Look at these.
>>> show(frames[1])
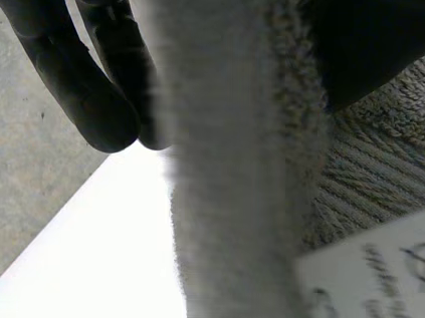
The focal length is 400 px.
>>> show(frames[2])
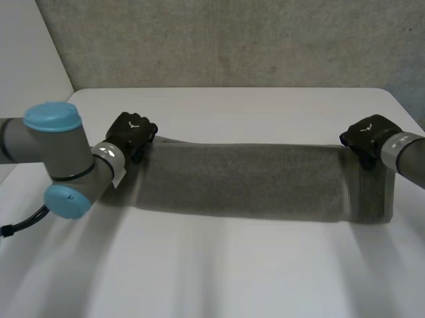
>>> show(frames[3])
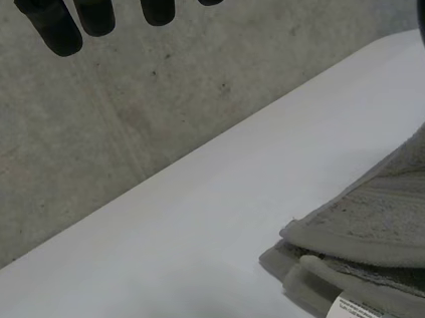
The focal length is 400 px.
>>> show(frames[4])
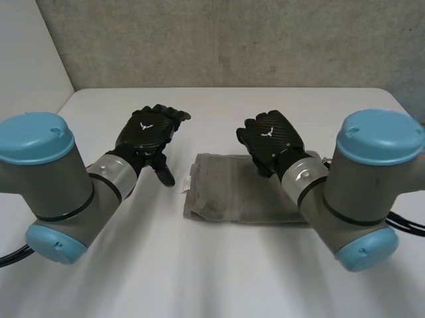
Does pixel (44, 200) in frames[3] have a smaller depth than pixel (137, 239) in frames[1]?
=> No.
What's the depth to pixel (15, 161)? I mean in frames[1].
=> About 50.3 cm.
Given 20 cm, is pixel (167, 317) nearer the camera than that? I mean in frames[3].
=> No.
